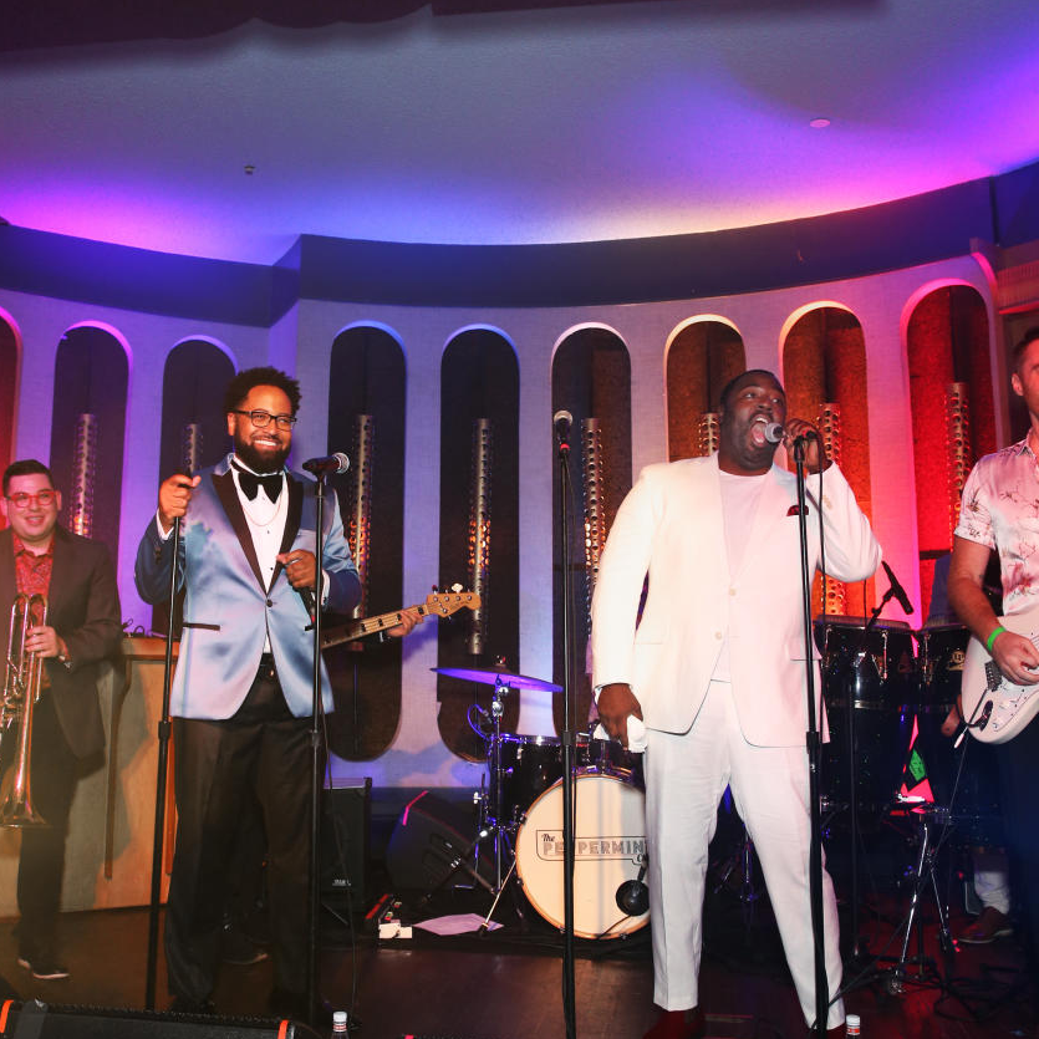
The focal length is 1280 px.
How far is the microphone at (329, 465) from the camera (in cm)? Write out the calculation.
Edge pixels: (303, 470), (349, 458)
True span parallel to the image plane ≈ 14.6 cm
Apparent span = √((349 - 303)² + (470 - 458)²) = 48 px
Depth = focal length · true span / apparent span = 1280 · 14.6 / 48 = 389.3 cm
